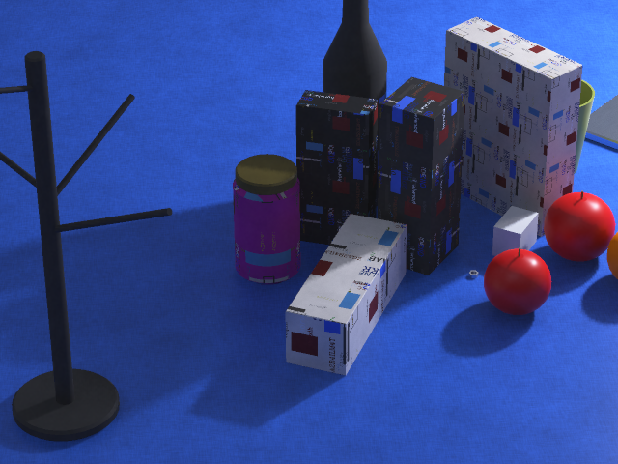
**Along the viewing direction, how far away is the box at (422, 168) (metres)? Roughly is fine. Answer in JSON.**
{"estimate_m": 2.2}

**What is the depth value of the jar at (266, 218) (metres)? Roughly is fine. Answer in JSON.**
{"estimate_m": 2.2}

**Find the depth of the block at (515, 230). (Unit: metres) Roughly is fine. Answer in JSON.**
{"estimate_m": 2.3}

**Report the depth value at the point at (306, 244). (Unit: metres) Roughly is fine. Answer in JSON.**
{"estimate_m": 2.4}

**From the camera, how far is the point at (434, 134) (metres)? Roughly is fine. Answer in JSON.**
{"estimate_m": 2.2}

**The point at (551, 440) is it farther from camera than the point at (230, 235)? Answer in JSON.**
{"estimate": false}

